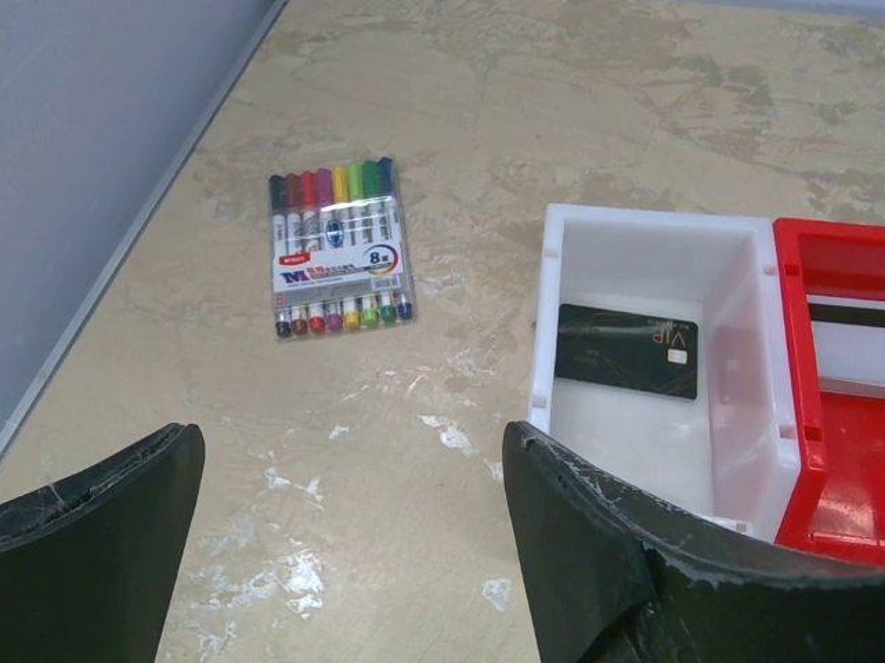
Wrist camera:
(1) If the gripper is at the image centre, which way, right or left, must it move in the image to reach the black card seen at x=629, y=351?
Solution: Right.
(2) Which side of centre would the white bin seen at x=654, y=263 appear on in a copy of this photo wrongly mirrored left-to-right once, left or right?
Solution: Left.
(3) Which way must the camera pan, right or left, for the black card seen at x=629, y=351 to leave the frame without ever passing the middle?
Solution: Left.
